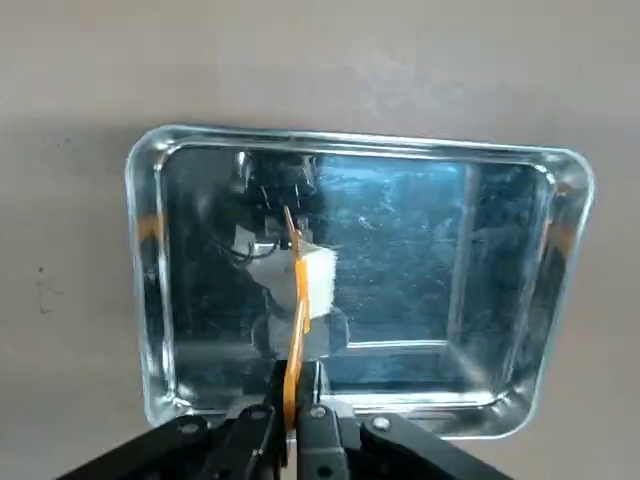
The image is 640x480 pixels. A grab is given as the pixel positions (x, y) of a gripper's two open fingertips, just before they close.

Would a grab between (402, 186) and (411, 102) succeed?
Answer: Yes

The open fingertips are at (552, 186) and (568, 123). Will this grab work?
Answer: No

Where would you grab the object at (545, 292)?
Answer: [[367, 171], [372, 115]]

